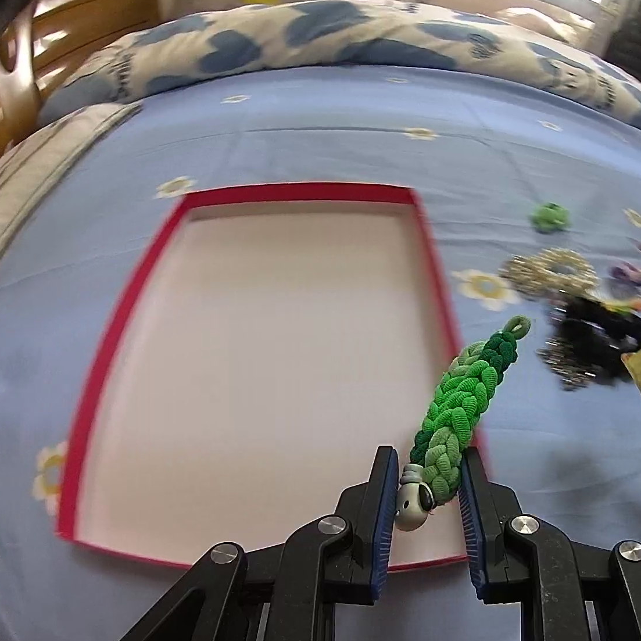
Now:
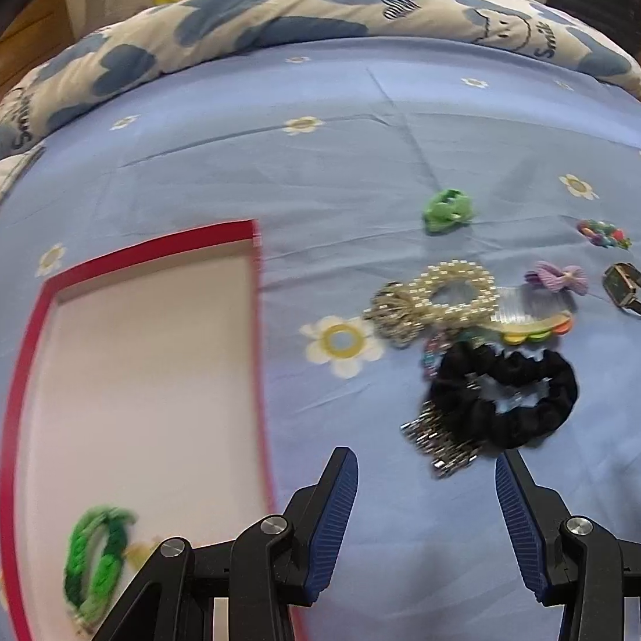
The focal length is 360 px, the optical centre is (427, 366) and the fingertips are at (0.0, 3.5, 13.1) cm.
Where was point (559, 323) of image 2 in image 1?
[639, 303]
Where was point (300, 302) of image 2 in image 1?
[448, 255]
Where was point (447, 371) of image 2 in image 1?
[571, 315]
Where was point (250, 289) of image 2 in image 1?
[412, 237]
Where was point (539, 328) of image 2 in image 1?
[622, 304]
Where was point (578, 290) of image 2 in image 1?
out of view
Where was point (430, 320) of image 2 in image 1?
[551, 283]
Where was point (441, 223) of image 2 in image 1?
[547, 224]
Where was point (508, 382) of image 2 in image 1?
[611, 330]
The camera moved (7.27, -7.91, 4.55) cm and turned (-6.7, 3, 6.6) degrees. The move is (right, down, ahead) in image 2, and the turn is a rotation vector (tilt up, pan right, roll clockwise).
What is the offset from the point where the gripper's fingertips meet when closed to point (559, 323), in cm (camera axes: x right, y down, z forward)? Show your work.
Match in image 1: (639, 303)
Lens distortion: too large to triangulate
Estimated depth: about 22.8 cm
Right of the camera: about 8.9 cm
Down from the camera: about -2.9 cm
From the fingertips = (right, down, depth) - fingertips = (8.9, -2.9, 22.8) - (0.0, 3.5, 13.1) = (8.9, -6.4, 9.7) cm
Would the fingertips close on that exact spot? no
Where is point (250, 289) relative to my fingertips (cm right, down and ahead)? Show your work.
Match in image 1: (412, 237)
Lens distortion: too large to triangulate
Estimated depth: about 21.9 cm
Right of the camera: about -12.0 cm
Down from the camera: about -5.3 cm
From the fingertips = (right, down, depth) - fingertips = (-12.0, -5.3, 21.9) - (0.0, 3.5, 13.1) = (-12.0, -8.8, 8.8) cm
Would the fingertips close on that exact spot? no
